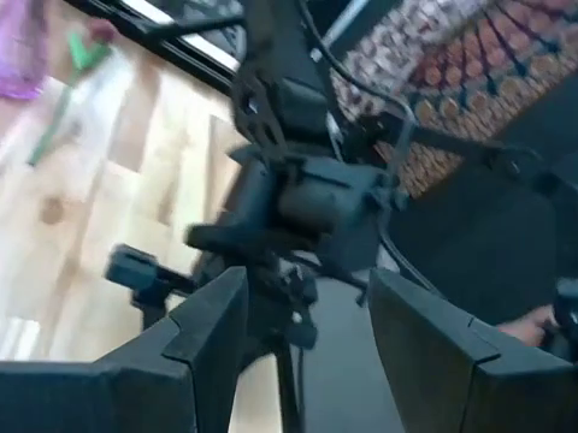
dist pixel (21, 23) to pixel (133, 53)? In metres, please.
0.247 m.

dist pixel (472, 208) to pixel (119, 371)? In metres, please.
2.461 m.

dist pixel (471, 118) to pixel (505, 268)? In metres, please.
0.973 m.

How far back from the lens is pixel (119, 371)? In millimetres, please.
35 mm.

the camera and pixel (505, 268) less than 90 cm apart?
No.

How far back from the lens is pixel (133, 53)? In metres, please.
0.627 m.

